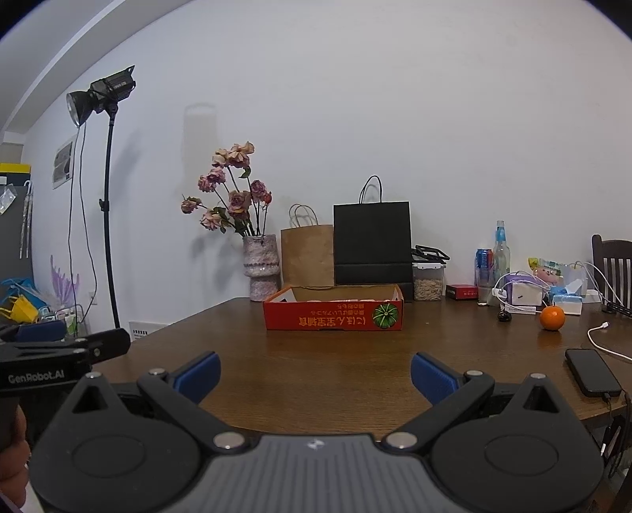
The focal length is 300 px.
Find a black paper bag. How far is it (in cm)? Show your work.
Pixel: (371, 234)
Edges: (333, 241), (410, 237)
Span in pixels = sqrt((410 - 333)^2 + (241 - 237)^2) = 77 px
Physical span ≈ 25.3 cm
Depth = focal length * physical span / span in pixels = 300 * 25.3 / 77 = 98.6 cm
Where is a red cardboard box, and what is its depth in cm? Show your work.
Pixel: (343, 307)
Edges: (263, 309), (402, 307)
Span in pixels = sqrt((402 - 263)^2 + (309 - 307)^2) = 139 px
Physical span ≈ 32.6 cm
Depth = focal length * physical span / span in pixels = 300 * 32.6 / 139 = 70.4 cm
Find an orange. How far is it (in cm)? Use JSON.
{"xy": [552, 317], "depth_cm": 50.6}
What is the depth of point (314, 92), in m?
0.999
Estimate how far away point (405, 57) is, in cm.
88.1
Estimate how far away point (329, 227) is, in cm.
101.4
